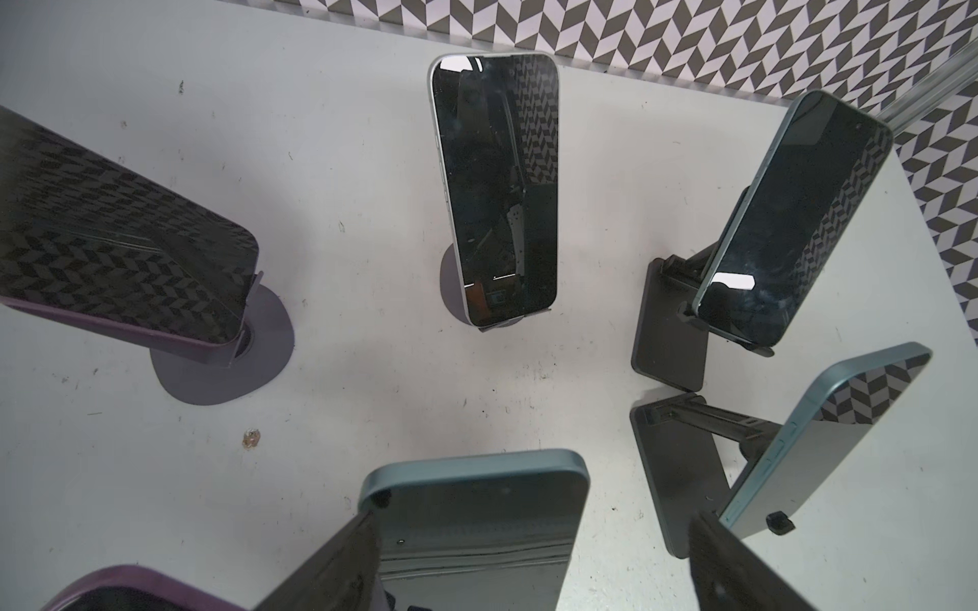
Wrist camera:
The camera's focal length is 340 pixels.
If the hand keeps moving straight where it points, how far until the fingertips are level with the phone at [830, 147] in cm? Tell me briefly.
Something like 18.8 centimeters.

How far forward along the approach axis does the grey stand at [198, 385] sit relative to the gripper's fingertips in cm? Tell me briefly.
Still 13.1 centimeters.

In the wrist camera image, what side-to-side and up-down translation aligns the tool tip with the phone at [830, 147] in cm? Answer in a sentence.
Slide 20.3 centimeters to the right and 8.7 centimeters up.

Do you need to move left to be aligned with the grey stand at [198, 385]? Write 1 for yes and 0 for no.
1

